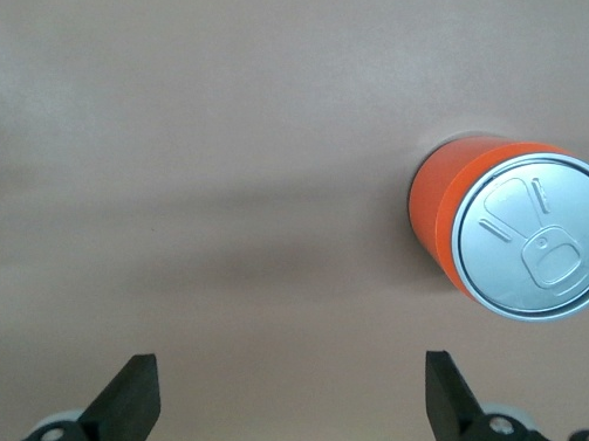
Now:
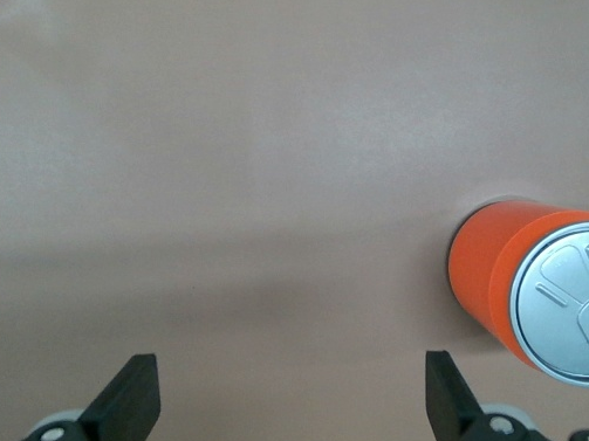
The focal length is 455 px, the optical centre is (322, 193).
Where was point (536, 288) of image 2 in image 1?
[479, 223]
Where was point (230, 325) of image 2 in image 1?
[191, 266]
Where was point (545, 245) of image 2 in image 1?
[490, 178]
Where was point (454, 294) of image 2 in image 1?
[415, 233]
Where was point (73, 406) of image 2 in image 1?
[44, 344]
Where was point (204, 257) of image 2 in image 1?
[161, 199]
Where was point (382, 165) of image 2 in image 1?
[340, 101]
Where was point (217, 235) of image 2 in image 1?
[173, 176]
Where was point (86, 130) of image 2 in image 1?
[33, 69]
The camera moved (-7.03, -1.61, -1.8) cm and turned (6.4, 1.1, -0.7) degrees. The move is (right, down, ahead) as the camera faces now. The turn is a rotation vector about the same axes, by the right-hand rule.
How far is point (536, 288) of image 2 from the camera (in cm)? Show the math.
In image 1: (479, 223)
Lens distortion: small
Without the rotation = (479, 223) rotated by (-6.4, -1.1, 0.7) degrees = (471, 276)
Parallax in x = 471 - 536 = -65 px
Pixels from centre = 471 - 322 = 149 px
Depth = (focal length * move right - pixels from centre * move ahead) / parallax = (455 * (-7.03) - 149 * (-1.8)) / (-65) = (-3198.65 - (-268.2)) / (-65) = -2930.45 / (-65) = 45.1 cm
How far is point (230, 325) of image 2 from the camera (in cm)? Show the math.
In image 1: (191, 266)
Lens distortion: small
Without the rotation = (191, 266) rotated by (-6.4, -1.1, 0.7) degrees = (177, 318)
Parallax in x = 177 - 230 = -53 px
Pixels from centre = 177 - 322 = -145 px
Depth = (focal length * move right - pixels from centre * move ahead) / parallax = (455 * (-7.03) - (-145) * (-1.8)) / (-53) = (-3198.65 - 261) / (-53) = -3459.65 / (-53) = 65.3 cm
